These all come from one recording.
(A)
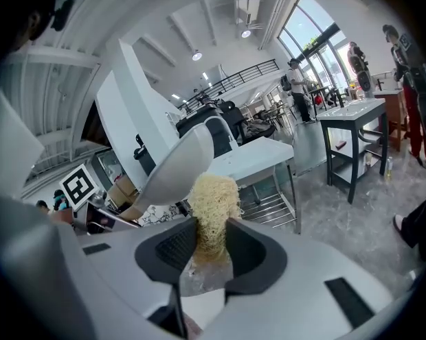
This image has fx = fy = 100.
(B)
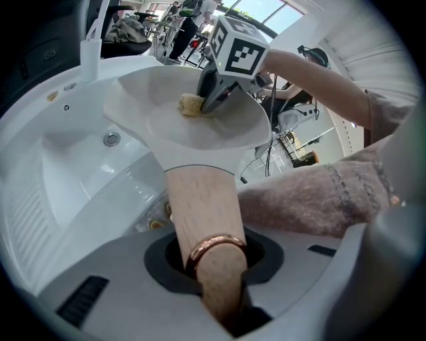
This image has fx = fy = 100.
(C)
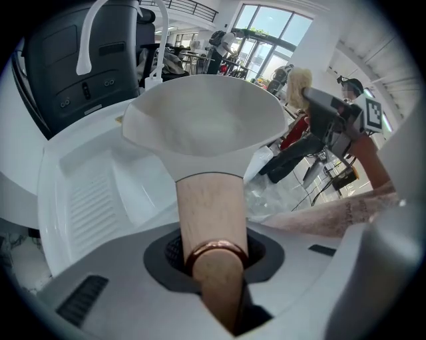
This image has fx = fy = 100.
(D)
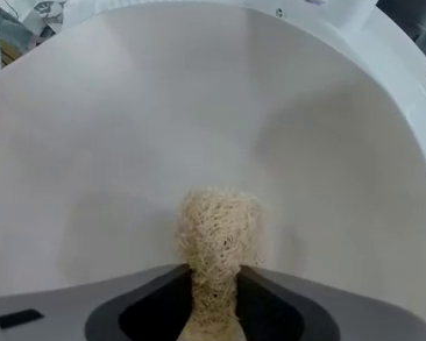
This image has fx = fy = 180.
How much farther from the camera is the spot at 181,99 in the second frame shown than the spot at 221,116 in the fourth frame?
60 mm.
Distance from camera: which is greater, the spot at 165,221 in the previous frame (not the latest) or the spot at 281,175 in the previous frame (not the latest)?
The spot at 281,175 in the previous frame (not the latest).
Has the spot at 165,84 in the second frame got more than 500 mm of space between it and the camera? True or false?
False.
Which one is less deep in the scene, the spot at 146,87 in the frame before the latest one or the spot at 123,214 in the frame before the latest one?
The spot at 123,214 in the frame before the latest one.
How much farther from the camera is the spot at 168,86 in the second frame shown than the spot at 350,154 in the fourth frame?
93 mm.
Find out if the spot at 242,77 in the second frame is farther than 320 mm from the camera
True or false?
False.
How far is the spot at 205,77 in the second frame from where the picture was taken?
186 mm.
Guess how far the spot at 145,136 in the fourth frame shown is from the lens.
144 mm.
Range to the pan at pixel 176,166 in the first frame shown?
186 mm.
